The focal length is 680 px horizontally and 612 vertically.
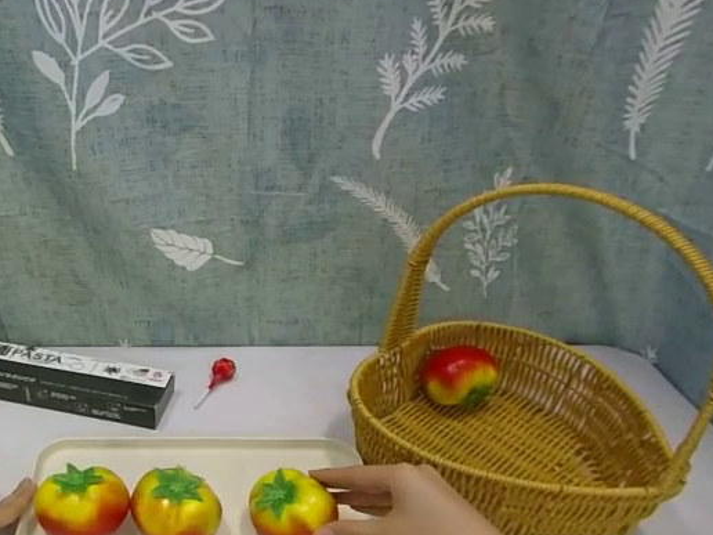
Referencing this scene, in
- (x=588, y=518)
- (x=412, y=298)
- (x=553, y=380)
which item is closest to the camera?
(x=588, y=518)

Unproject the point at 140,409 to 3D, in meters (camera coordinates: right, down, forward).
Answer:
(-0.207, 0.155, 0.638)

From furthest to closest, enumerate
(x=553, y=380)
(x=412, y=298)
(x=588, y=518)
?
(x=553, y=380) → (x=412, y=298) → (x=588, y=518)

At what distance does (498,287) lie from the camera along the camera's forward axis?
830 millimetres

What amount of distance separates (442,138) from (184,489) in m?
0.432

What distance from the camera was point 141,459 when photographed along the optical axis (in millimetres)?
590

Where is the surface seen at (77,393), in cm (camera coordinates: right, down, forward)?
(-27.4, 14.0, 64.0)

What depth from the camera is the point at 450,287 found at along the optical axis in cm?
80.5

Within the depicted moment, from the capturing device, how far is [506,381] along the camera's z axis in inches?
30.37

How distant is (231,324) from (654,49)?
484 mm

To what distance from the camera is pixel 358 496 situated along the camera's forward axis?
552mm

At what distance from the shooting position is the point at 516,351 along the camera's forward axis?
763mm

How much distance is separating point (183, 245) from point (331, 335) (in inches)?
9.18

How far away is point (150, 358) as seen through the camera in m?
0.724

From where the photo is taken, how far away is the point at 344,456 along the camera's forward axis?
654 millimetres

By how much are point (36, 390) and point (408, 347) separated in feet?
1.250

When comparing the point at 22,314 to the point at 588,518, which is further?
the point at 22,314

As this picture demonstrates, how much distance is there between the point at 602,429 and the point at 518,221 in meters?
0.251

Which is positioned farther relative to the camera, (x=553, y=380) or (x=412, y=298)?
(x=553, y=380)

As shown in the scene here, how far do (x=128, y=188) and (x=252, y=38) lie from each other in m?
0.186

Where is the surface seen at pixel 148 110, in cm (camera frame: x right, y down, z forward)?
(-18.9, -16.3, 62.2)

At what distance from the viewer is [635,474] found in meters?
0.652

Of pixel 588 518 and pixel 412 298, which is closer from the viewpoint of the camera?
pixel 588 518
